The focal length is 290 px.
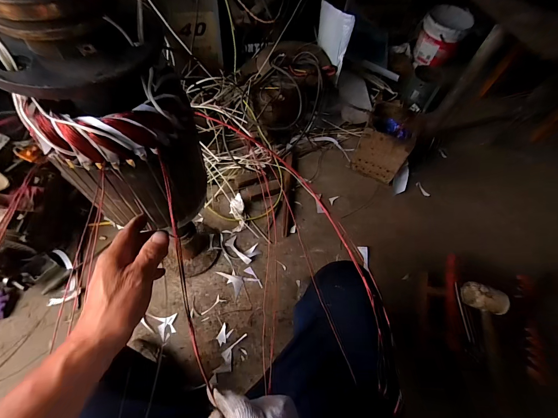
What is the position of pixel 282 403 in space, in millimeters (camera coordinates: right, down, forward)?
(4, 217, 322)

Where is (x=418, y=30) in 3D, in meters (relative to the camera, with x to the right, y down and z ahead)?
(0.792, -1.016, 1.624)

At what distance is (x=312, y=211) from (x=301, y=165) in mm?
226

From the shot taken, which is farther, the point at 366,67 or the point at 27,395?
the point at 366,67

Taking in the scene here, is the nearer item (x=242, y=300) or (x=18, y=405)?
(x=18, y=405)

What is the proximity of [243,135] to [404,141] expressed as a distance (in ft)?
2.042

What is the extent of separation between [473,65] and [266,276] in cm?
91.1

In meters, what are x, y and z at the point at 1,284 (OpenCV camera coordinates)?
(-0.831, 0.227, 0.868)

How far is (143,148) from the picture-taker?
43.1 cm

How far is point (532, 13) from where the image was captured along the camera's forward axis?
0.753 meters

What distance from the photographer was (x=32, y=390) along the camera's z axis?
0.782 ft

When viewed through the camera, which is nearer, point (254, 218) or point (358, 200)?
point (254, 218)

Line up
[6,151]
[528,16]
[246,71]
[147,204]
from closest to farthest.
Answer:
1. [147,204]
2. [528,16]
3. [6,151]
4. [246,71]

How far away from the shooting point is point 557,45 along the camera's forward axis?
77.9 centimetres

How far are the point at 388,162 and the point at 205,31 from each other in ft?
3.010

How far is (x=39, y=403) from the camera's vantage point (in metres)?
0.236

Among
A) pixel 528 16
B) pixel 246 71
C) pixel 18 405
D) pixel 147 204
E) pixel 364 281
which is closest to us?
pixel 18 405

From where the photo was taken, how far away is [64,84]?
0.316 metres

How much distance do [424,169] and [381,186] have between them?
218mm

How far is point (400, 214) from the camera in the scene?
1.138 metres

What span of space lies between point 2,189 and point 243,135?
0.783 metres

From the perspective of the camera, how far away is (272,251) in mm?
1023

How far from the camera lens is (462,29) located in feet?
4.926
